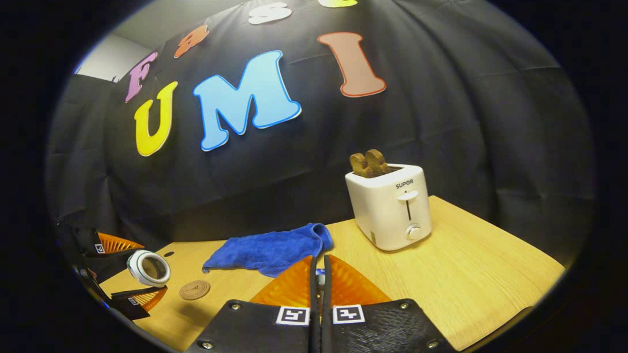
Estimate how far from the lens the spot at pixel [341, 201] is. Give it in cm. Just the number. 56.2
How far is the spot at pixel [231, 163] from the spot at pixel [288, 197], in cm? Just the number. 21.9
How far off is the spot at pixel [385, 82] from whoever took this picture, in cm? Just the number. 52.9
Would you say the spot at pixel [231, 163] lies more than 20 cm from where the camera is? Yep
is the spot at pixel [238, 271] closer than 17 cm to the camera Nope
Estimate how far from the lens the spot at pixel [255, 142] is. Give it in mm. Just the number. 535
